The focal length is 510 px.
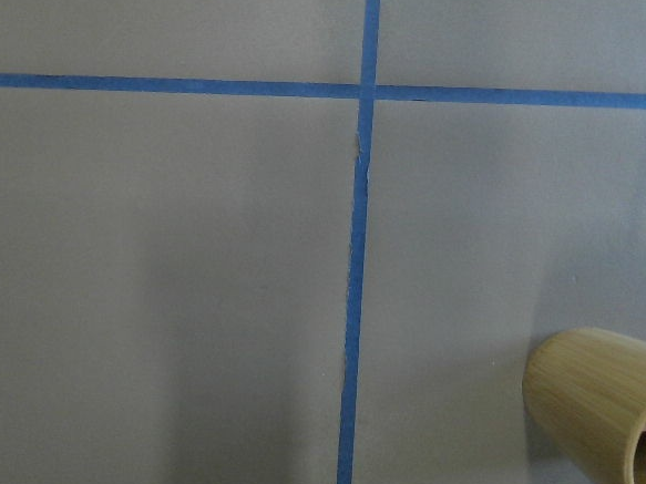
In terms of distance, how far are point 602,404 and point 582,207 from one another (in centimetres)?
14.5

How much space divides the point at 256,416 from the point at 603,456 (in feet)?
0.692

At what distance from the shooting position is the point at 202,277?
356 mm

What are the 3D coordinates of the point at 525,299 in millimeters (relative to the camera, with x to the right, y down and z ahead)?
(135, 38, 345)

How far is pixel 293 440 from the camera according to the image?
1.159 feet

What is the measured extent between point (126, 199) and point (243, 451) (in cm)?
19.3

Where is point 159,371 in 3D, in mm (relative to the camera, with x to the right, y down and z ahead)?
(-115, 91, 358)

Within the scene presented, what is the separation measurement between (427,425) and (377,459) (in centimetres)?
4.1

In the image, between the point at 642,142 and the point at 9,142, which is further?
the point at 9,142

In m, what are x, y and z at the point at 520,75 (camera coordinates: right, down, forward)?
(0.133, -0.112, 0.345)

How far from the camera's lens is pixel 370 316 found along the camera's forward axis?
351mm

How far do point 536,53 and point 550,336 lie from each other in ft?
0.621

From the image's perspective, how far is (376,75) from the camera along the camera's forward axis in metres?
0.350

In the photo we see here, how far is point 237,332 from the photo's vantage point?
0.355m

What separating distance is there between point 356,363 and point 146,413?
0.151 meters

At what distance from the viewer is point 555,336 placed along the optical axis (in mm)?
342

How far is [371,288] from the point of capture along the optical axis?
0.351 metres

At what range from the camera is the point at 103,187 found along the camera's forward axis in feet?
1.181

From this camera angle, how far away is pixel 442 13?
0.348 meters
